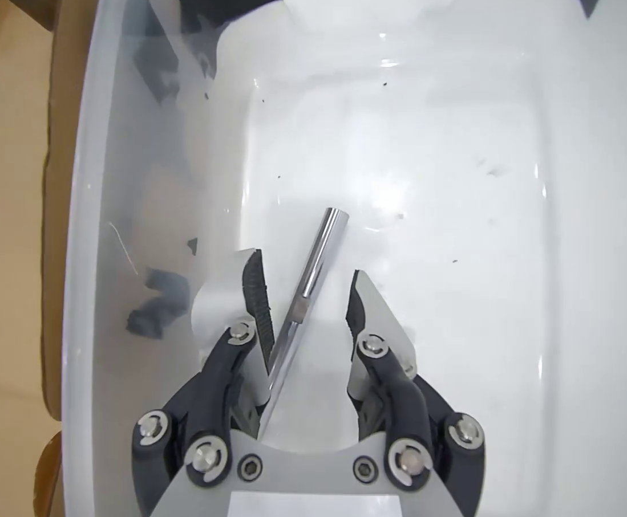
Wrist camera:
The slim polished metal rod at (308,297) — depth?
roughly 154mm
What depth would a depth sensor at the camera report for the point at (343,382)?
roughly 148mm
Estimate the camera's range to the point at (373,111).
roughly 167mm
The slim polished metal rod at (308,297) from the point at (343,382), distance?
roughly 51mm
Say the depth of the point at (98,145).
roughly 84mm
